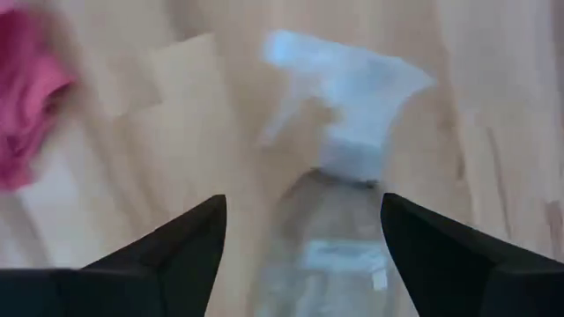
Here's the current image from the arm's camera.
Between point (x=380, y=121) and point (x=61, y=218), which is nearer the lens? Point (x=380, y=121)
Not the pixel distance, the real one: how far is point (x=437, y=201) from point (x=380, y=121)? 64 millimetres
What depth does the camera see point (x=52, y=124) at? 198 millimetres
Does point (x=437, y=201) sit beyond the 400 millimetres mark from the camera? No
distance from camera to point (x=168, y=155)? 195 millimetres
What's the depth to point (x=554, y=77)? 161 millimetres
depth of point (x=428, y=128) 174 millimetres
